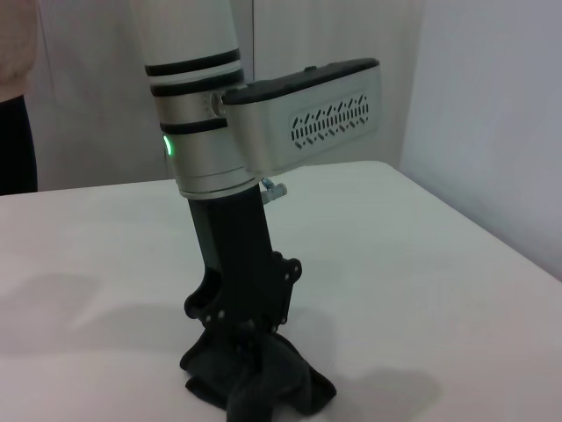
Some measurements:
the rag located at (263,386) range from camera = 35.6cm
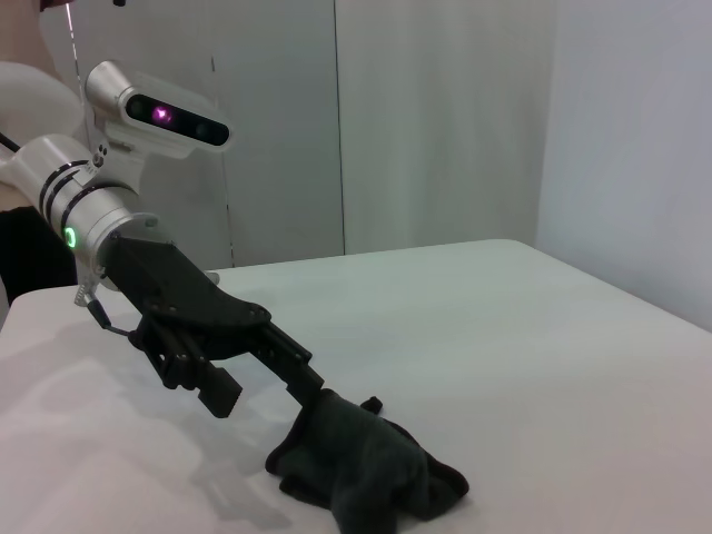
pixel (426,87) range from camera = 112.7cm
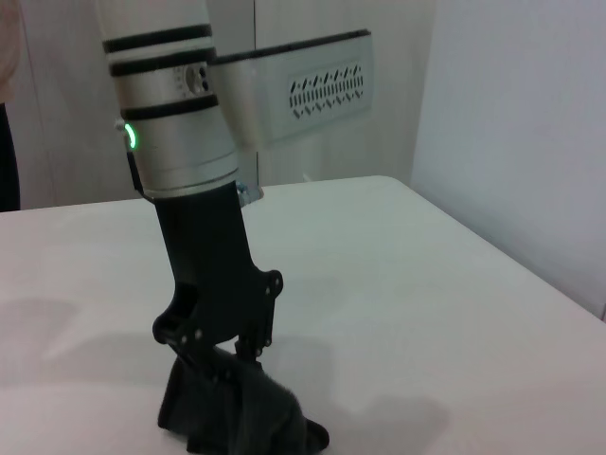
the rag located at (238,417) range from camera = 34.6cm
